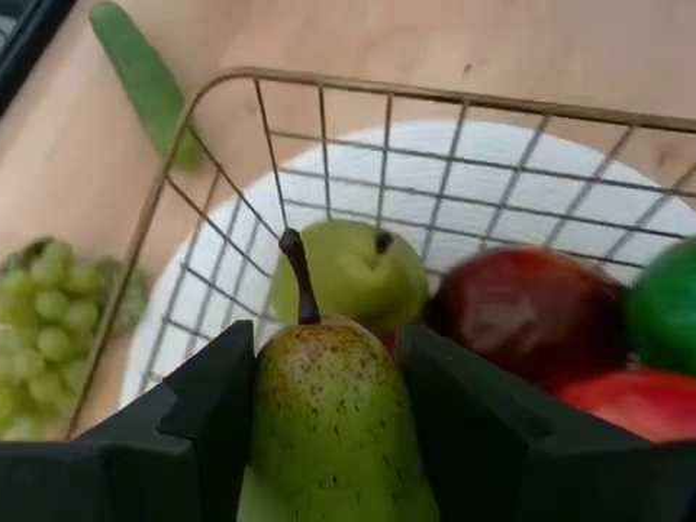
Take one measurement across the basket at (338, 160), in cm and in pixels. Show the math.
Physical size ≈ 19.7 cm
Edges: (127, 249), (670, 117)
Size in pixels = √((670 − 127)² + (249 − 117)²) = 559 px
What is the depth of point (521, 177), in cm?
28.7
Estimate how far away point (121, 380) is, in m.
0.29
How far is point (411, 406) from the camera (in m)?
0.09
